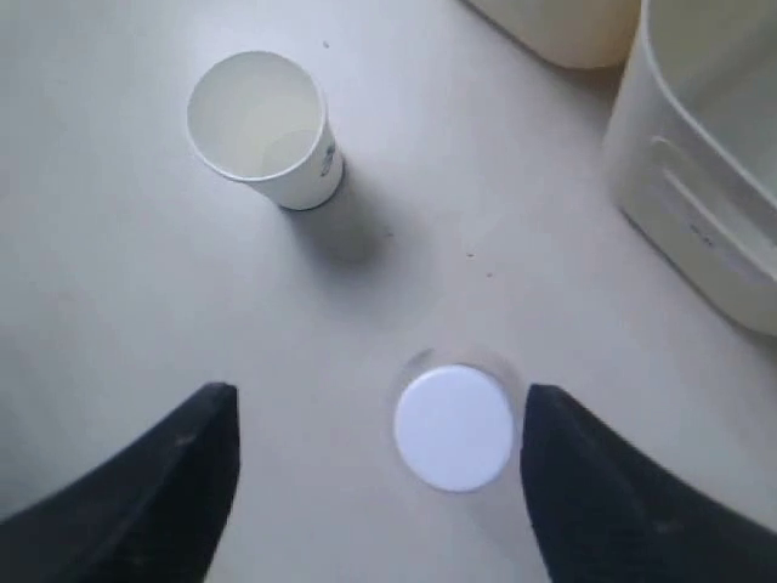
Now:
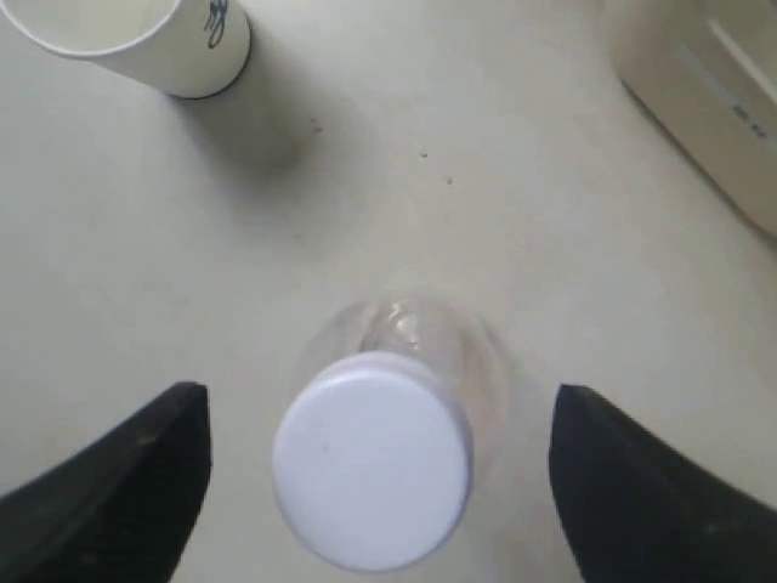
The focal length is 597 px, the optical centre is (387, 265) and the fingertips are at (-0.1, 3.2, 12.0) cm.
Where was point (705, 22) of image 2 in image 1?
[661, 169]
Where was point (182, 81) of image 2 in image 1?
[296, 198]
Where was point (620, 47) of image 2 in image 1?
[614, 183]
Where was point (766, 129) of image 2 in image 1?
[713, 240]
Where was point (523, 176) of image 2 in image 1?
[545, 272]
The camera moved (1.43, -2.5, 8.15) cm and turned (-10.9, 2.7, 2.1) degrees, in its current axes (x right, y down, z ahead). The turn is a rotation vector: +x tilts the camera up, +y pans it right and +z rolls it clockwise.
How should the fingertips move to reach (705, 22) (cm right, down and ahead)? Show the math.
Same point in image 1: (661, 169)
Lens distortion: small
With the camera's turn undone = (661, 169) rotated by (10.9, -2.7, -2.1) degrees = (635, 41)
Disparity in x = 635 − 705 = -70 px
Pixels from centre = 635 − 387 = 248 px
Depth = (focal length × move right − pixels from centre × move ahead) ÷ disparity = (597 × 1.43 − 248 × 8.15) ÷ (-70) = (853.71 − 2021.2) ÷ (-70) = -1167.49 ÷ (-70) = 16.7 cm
Right of the camera = (x − centre x) × depth ÷ focal length = (705 − 387) × 16.7 ÷ 597 = 8.9 cm
Down from the camera = (y − centre y) × depth ÷ focal length = (22 − 265) × 16.7 ÷ 597 = -6.8 cm
From the fingertips = (right, down, depth) − fingertips = (8.9, -6.8, 16.7) − (-0.1, 3.2, 12.0) = (9.0, -10.0, 4.7) cm
Between the fingers? no
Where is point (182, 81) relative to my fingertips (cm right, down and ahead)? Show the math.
Same point in image 1: (296, 198)
Lens distortion: small
With the camera's turn undone = (296, 198) rotated by (10.9, -2.7, -2.1) degrees = (258, 82)
Disparity in x = 258 − 182 = 76 px
Pixels from centre = 258 − 387 = -129 px
Depth = (focal length × move right − pixels from centre × move ahead) ÷ disparity = (597 × 1.43 − (-129) × 8.15) ÷ 76 = (853.71 − (-1051.35)) ÷ 76 = 1905.06 ÷ 76 = 25.1 cm
Right of the camera = (x − centre x) × depth ÷ focal length = (182 − 387) × 25.1 ÷ 597 = -8.6 cm
Down from the camera = (y − centre y) × depth ÷ focal length = (81 − 265) × 25.1 ÷ 597 = -7.7 cm
From the fingertips = (right, down, depth) − fingertips = (-8.6, -7.7, 25.1) − (-0.1, 3.2, 12.0) = (-8.5, -10.9, 13.1) cm
Between the fingers? no
